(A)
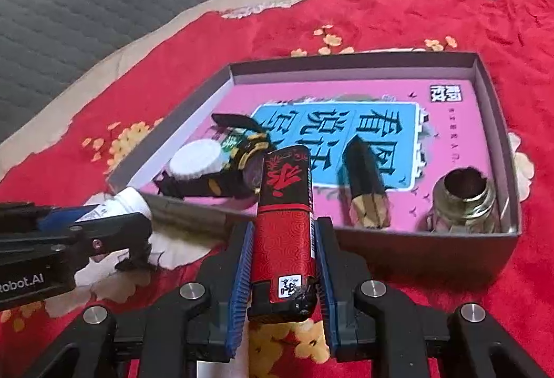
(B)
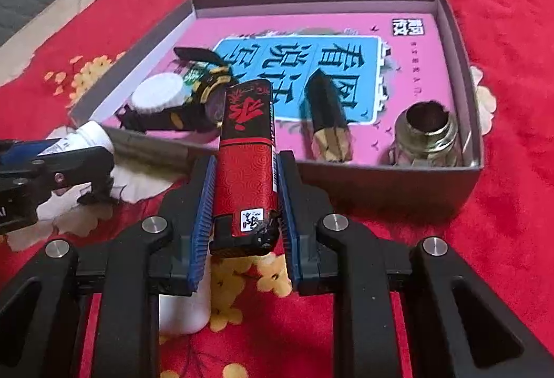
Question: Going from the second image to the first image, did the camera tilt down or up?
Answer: Up.

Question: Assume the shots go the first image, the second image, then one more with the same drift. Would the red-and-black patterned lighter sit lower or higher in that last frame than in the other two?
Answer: Higher.

